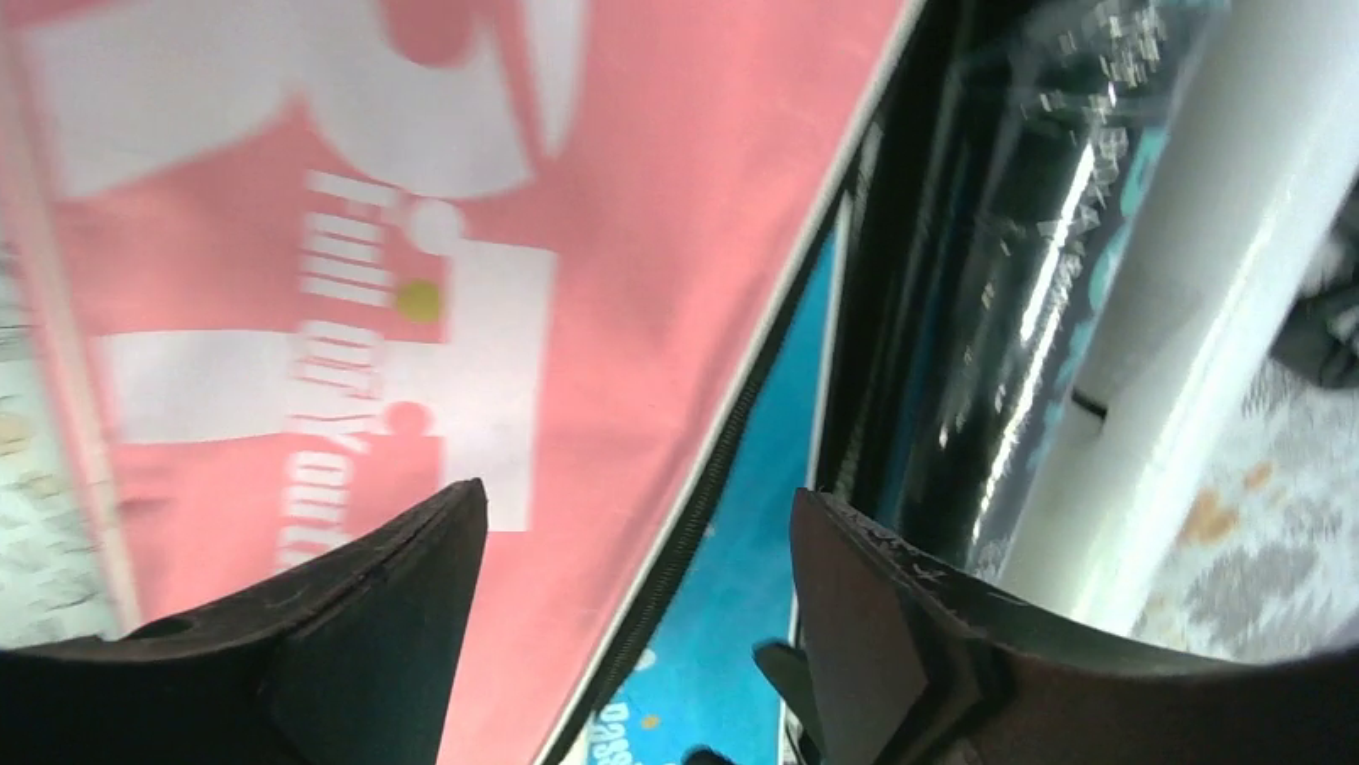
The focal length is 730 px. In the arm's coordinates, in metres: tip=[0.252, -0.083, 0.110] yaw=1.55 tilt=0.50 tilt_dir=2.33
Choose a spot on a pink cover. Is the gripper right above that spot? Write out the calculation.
Pink cover: at (405, 224)
Going straight down, the gripper lands at: (566, 394)
Offset right in the picture: about -0.032 m
Offset up in the picture: about 0.044 m
Picture right, in the arm's axes = (cos(yaw), sin(yaw)) = (cos(1.55), sin(1.55)) = (0.021, 1.000)
Picture up, in the arm's axes = (-sin(yaw), cos(yaw)) = (-1.000, 0.021)
Move = offset right * picture right + offset up * picture up = -0.032 * (0.021, 1.000) + 0.044 * (-1.000, 0.021) = (-0.045, -0.031) m
New position = tip + move = (0.252, -0.083) + (-0.045, -0.031) = (0.207, -0.114) m
Length of the move = sqrt((-0.045)^2 + (-0.031)^2) = 0.055 m
Lined up (within 0.02 m)? 0.055 >= 0.02, so no
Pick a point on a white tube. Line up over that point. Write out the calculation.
White tube: at (1261, 159)
Going straight down, the gripper lands at: (566, 394)
Offset right in the picture: about 0.236 m
Offset up in the picture: about 0.045 m
Picture right, in the arm's axes = (cos(yaw), sin(yaw)) = (cos(1.55), sin(1.55)) = (0.021, 1.000)
Picture up, in the arm's axes = (-sin(yaw), cos(yaw)) = (-1.000, 0.021)
Move = offset right * picture right + offset up * picture up = 0.236 * (0.021, 1.000) + 0.045 * (-1.000, 0.021) = (-0.040, 0.237) m
New position = tip + move = (0.252, -0.083) + (-0.040, 0.237) = (0.212, 0.154) m
Length of the move = sqrt((-0.040)^2 + 0.237^2) = 0.240 m
Lined up before the move (within 0.02 m)? 0.240 >= 0.02, so no
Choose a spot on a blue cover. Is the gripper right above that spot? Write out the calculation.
Blue cover: at (693, 698)
Going straight down, the gripper lands at: (566, 394)
Offset right in the picture: about 0.053 m
Offset up in the picture: about -0.168 m
Picture right, in the arm's axes = (cos(yaw), sin(yaw)) = (cos(1.55), sin(1.55)) = (0.021, 1.000)
Picture up, in the arm's axes = (-sin(yaw), cos(yaw)) = (-1.000, 0.021)
Move = offset right * picture right + offset up * picture up = 0.053 * (0.021, 1.000) + (-0.168) * (-1.000, 0.021) = (0.169, 0.049) m
New position = tip + move = (0.252, -0.083) + (0.169, 0.049) = (0.421, -0.034) m
Length of the move = sqrt(0.169^2 + 0.049^2) = 0.176 m
Lined up (within 0.02 m)? 0.176 >= 0.02, so no
